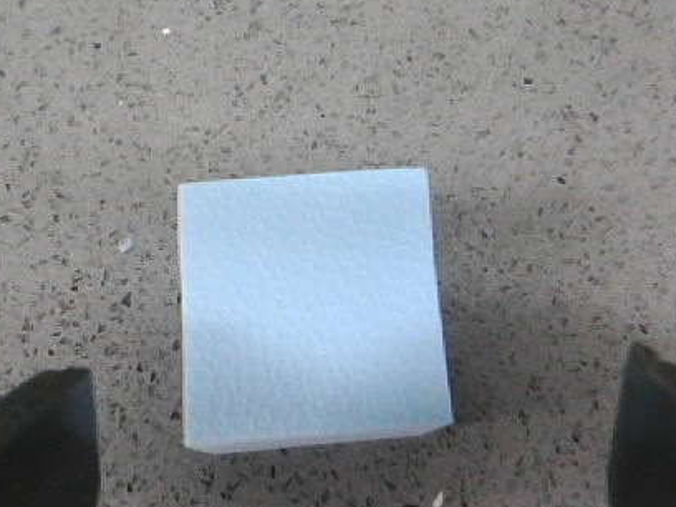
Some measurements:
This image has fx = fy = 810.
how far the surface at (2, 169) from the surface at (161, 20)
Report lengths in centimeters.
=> approx 7.1 centimeters
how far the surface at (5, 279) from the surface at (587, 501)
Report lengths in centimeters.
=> approx 18.2 centimeters
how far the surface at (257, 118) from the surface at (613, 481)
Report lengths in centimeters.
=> approx 18.5 centimeters
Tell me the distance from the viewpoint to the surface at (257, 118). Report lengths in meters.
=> About 0.263 meters.
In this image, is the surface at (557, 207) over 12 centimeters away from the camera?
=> yes
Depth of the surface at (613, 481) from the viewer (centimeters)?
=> It's roughly 10.4 centimeters from the lens.
